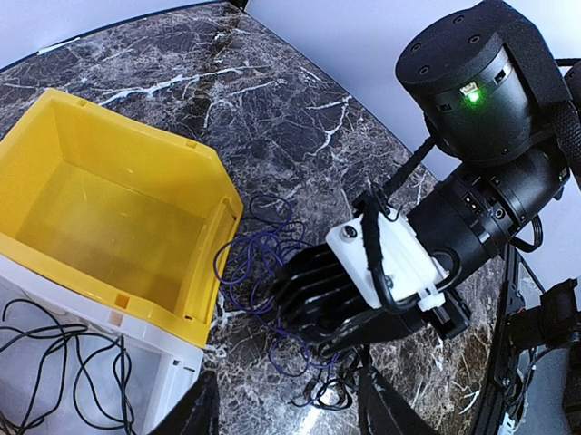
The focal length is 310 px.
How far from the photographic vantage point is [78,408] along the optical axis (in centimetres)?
15.5

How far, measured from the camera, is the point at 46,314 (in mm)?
173

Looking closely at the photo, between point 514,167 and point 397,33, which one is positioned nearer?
point 514,167

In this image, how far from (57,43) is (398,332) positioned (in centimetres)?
50.0

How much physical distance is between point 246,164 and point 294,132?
0.293 feet

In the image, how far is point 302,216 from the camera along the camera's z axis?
0.317 metres

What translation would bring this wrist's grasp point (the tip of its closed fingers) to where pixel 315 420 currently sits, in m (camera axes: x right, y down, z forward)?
(0.025, 0.116, 0.131)

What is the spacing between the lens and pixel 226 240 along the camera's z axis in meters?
0.230

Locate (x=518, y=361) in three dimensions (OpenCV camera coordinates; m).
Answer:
(0.377, 0.228, 0.361)

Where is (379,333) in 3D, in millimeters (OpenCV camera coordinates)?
(58, 69, 173)

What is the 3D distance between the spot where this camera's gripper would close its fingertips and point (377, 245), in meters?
0.069

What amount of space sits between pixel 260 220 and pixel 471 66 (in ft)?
0.742

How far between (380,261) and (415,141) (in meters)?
0.484

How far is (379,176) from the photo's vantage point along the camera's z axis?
15.92 inches

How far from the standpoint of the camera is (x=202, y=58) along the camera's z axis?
367 mm

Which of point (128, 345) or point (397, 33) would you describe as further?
point (397, 33)

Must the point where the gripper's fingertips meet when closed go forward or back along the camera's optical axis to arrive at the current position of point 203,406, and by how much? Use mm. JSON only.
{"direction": "back", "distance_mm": 21}

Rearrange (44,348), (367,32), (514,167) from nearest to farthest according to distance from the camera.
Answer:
(514,167)
(44,348)
(367,32)

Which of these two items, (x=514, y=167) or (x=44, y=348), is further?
(x=44, y=348)

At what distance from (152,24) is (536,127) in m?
0.464

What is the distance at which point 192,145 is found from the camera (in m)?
0.202

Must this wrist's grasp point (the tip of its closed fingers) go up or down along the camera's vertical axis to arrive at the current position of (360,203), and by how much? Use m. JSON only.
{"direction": "up", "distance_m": 0.063}

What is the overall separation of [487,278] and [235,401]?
0.424 meters

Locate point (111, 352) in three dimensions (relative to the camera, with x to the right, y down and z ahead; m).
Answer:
(-0.122, 0.095, 0.184)

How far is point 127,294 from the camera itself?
0.141 metres

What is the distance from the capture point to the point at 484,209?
0.142 metres

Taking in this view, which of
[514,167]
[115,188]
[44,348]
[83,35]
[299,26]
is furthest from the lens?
[299,26]
